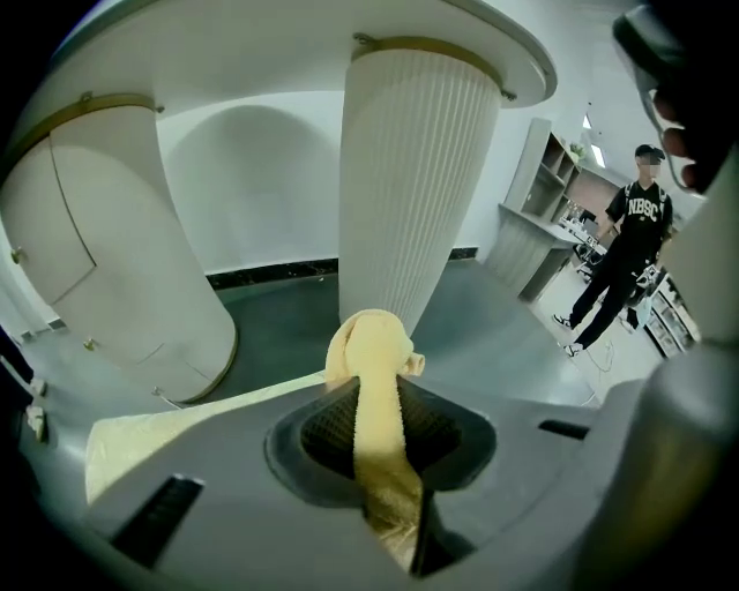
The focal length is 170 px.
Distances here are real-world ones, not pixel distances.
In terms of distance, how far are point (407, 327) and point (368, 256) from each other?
0.27m

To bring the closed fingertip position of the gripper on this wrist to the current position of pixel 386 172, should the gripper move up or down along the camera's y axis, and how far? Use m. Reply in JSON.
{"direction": "up", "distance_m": 0.235}

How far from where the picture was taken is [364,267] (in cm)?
37.5

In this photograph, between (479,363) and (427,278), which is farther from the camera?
(479,363)

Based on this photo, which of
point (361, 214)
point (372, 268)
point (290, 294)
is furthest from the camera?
point (290, 294)

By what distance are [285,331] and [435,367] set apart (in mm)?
552

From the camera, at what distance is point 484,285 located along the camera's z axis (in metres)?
0.94

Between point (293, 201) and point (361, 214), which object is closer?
point (361, 214)

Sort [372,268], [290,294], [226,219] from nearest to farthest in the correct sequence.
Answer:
[372,268] < [226,219] < [290,294]

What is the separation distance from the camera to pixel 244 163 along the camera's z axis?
420mm

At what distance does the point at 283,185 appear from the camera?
1.716ft

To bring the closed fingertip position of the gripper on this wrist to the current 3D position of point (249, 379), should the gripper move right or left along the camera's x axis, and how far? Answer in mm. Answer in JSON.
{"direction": "left", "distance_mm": 392}

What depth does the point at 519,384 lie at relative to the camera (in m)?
0.52

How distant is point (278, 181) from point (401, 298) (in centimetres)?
57.5

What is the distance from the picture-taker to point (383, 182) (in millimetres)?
244

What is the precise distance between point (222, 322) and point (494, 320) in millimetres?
1122

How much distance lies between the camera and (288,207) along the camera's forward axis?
0.58 metres

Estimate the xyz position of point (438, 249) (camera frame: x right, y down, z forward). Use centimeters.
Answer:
(13.4, -8.8, 33.7)

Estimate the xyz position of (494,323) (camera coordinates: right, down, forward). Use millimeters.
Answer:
(594, 150, 739)

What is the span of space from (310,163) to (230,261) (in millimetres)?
517

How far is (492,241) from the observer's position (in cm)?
108.9

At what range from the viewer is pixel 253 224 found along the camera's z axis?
1.873ft

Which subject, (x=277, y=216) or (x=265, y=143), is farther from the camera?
(x=277, y=216)

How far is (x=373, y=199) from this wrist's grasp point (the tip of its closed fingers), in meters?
0.27

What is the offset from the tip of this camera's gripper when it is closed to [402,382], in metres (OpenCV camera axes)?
(0.011, 0.004, -0.007)

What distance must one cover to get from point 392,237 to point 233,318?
68.4 centimetres

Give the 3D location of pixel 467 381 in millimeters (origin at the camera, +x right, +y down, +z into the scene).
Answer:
(332, 311, 529)
